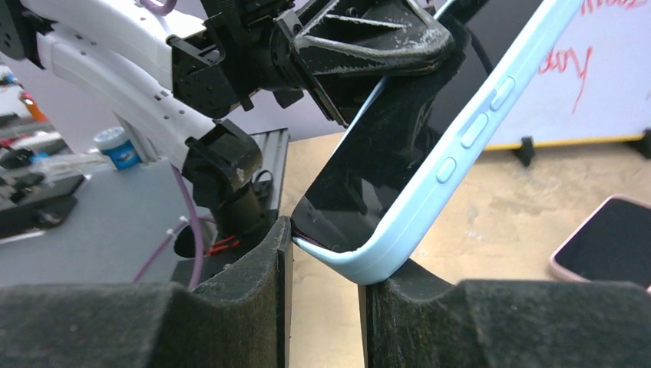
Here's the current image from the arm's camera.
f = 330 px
Prompt: how far do the fingers have to go forward to get to the black phone @ (604, 252)
Response: 7.4 cm

Prompt: Do you know how far the fingertips are from the pink-cased phone @ (559, 271)?
Response: 29.0 cm

Prompt: Lateral offset, tool tip to the black phone @ (604, 252)?
Response: 27.3 cm right

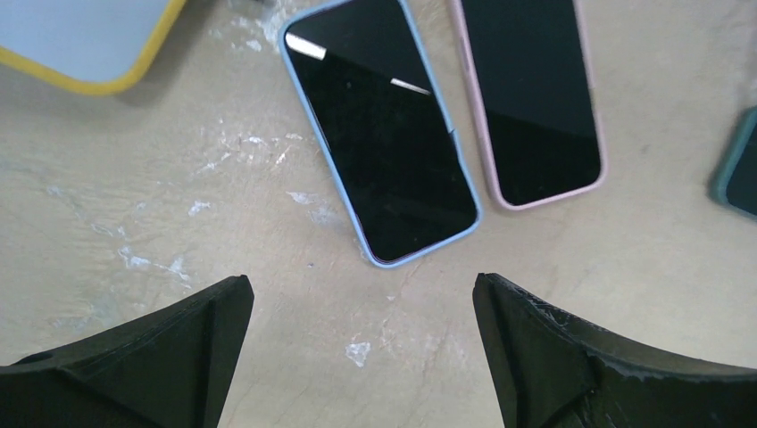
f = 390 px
Prompt: how far do the fingers have to go forward to get to the pink-cased phone
Response: 8.8 cm

Prompt: Do you know how far the fingertips are from the light blue case @ (408, 259)?
Response: 8.5 cm

Prompt: Lateral offset, tool tip to the pink-cased phone?
Response: 12.1 cm right

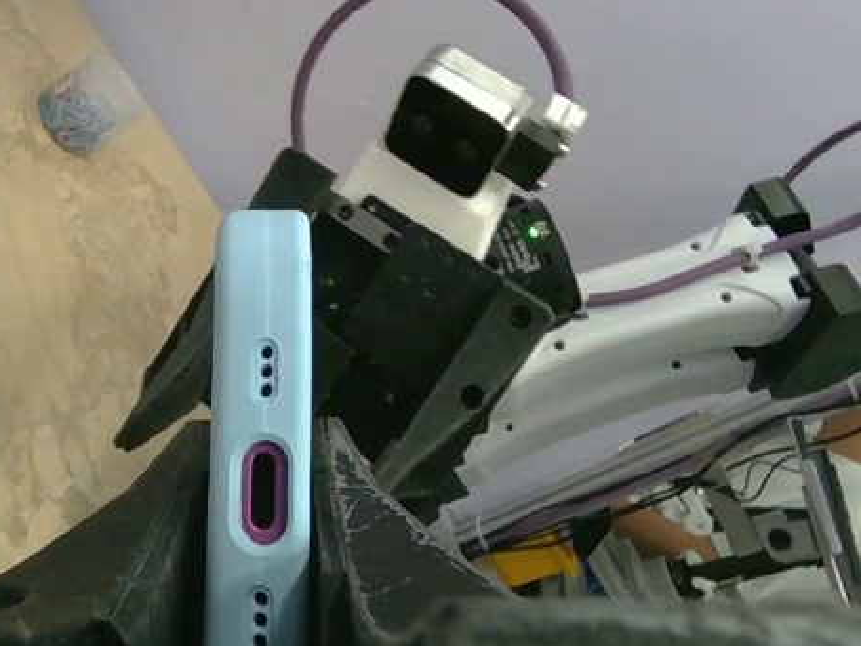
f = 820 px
Prompt: Do you know how far the fingertips are from the phone @ (256, 553)?
Response: 6.0 cm

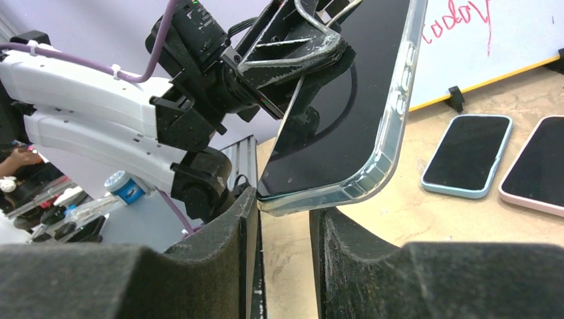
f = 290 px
Prompt: Do you know how far the fingertips are from the pink case @ (541, 206)?
Response: 29.0 cm

